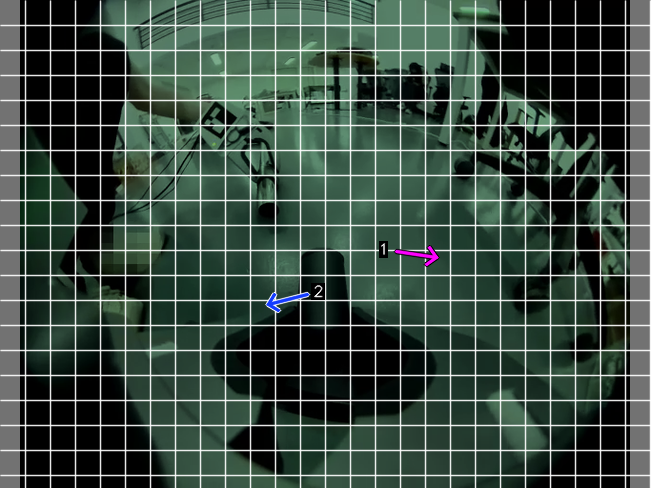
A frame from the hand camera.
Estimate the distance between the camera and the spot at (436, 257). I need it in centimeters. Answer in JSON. {"answer_cm": 19.9}
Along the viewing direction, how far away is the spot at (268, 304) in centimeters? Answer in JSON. {"answer_cm": 17.5}
